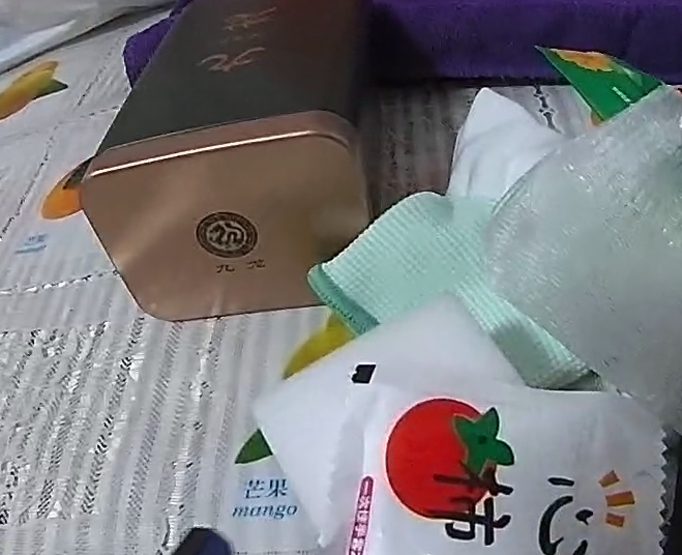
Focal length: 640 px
Input: Depth estimate for the point at 673,404, please.
Output: 0.109 meters
Input: camera to the point at 27,239 distance pls
Output: 0.261 meters
Input: How far from the camera would you say the point at 616,289 is?
Output: 0.117 meters
